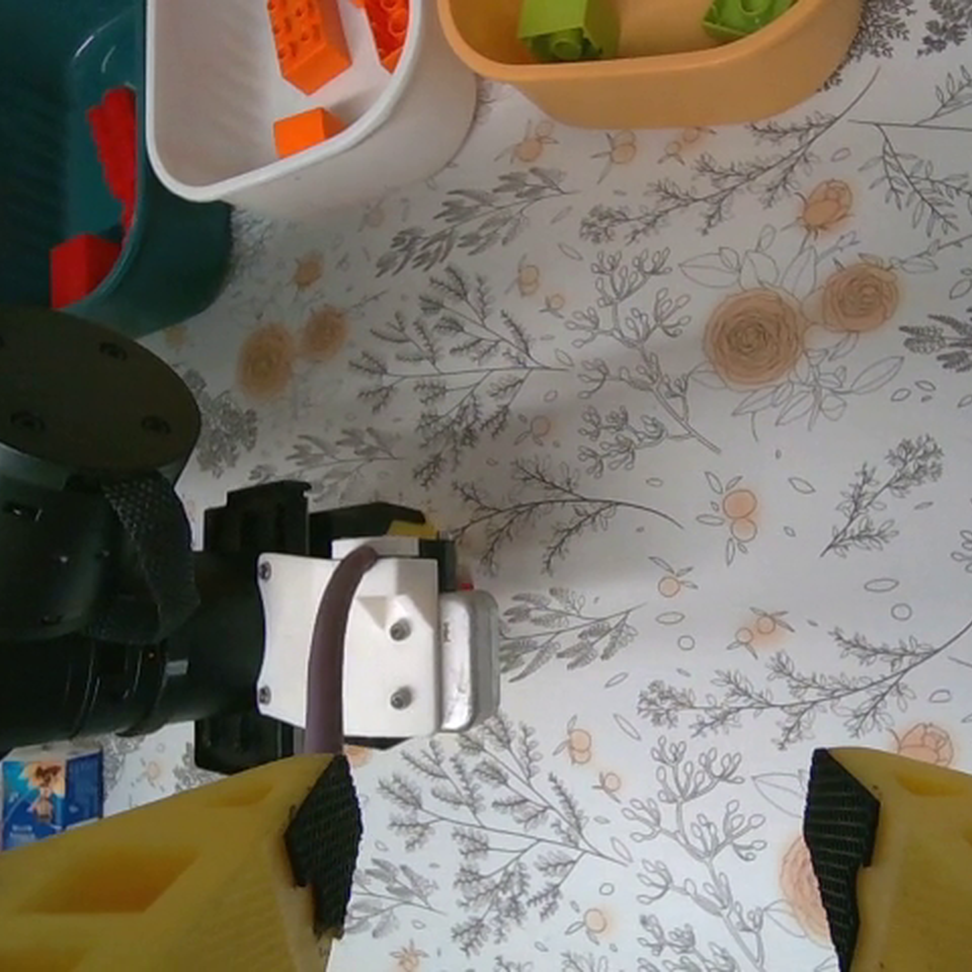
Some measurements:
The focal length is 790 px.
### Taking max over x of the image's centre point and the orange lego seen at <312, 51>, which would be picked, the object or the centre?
the centre

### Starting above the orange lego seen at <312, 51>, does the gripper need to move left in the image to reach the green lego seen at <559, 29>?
no

